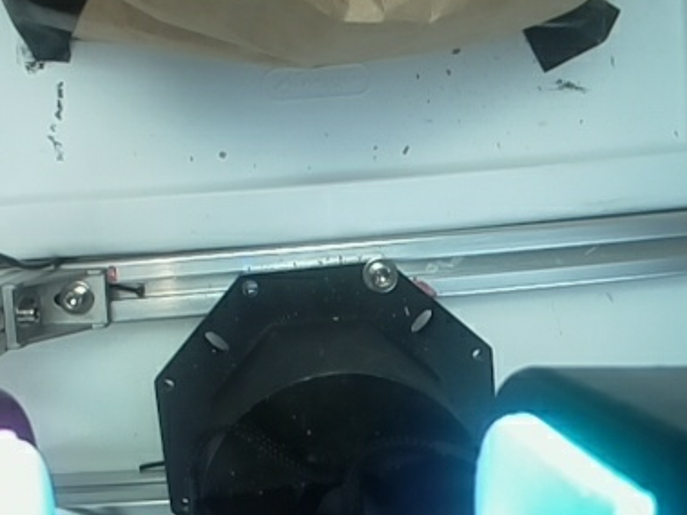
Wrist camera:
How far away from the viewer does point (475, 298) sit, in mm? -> 326 millimeters.
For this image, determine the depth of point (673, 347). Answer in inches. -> 13.6 inches, roughly.
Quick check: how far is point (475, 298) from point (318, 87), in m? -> Looks like 0.136 meters.
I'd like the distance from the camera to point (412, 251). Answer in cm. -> It's about 31.8 centimeters away.
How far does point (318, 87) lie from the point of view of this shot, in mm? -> Roughly 306 millimeters from the viewpoint.
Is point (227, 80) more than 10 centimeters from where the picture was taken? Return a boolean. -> True
